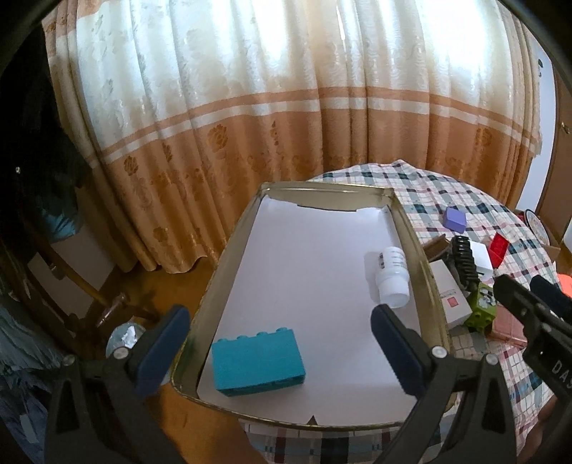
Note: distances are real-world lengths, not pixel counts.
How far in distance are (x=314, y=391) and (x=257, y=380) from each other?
4.9cm

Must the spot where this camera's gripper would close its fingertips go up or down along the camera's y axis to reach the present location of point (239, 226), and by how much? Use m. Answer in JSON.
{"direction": "up", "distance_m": 0.055}

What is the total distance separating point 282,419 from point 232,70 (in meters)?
0.750

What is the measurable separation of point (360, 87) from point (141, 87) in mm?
682

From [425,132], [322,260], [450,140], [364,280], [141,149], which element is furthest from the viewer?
[141,149]

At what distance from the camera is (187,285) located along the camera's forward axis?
100.4cm

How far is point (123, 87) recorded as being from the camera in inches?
18.29

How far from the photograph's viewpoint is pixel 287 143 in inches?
23.98

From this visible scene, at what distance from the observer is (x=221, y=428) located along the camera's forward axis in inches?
21.38

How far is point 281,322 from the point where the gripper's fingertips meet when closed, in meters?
0.073

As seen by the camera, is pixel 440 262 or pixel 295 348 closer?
pixel 295 348

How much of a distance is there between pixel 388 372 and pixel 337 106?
1.962 feet

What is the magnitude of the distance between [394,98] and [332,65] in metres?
0.188

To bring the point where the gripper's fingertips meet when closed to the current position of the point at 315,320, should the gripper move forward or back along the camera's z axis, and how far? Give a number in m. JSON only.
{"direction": "forward", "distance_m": 0.062}

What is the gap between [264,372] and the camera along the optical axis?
0.426ft

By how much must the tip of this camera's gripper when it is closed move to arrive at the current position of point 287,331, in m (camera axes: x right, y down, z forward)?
(0.006, 0.030, 0.023)

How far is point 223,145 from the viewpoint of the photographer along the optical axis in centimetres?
62.6

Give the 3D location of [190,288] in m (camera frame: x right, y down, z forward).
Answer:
(-0.433, 0.216, 0.987)

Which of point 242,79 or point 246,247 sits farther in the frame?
point 242,79

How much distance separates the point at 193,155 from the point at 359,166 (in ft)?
1.741

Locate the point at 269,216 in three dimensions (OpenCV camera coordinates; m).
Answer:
(-0.015, -0.040, 0.304)

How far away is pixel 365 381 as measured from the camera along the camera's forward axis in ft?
0.460

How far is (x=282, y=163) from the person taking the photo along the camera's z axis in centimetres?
63.6

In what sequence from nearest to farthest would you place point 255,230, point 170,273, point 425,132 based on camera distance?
point 255,230, point 425,132, point 170,273

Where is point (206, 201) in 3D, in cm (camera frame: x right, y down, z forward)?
(-27.4, -16.1, 77.5)

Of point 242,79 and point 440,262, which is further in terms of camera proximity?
point 242,79

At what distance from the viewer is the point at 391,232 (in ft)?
0.867
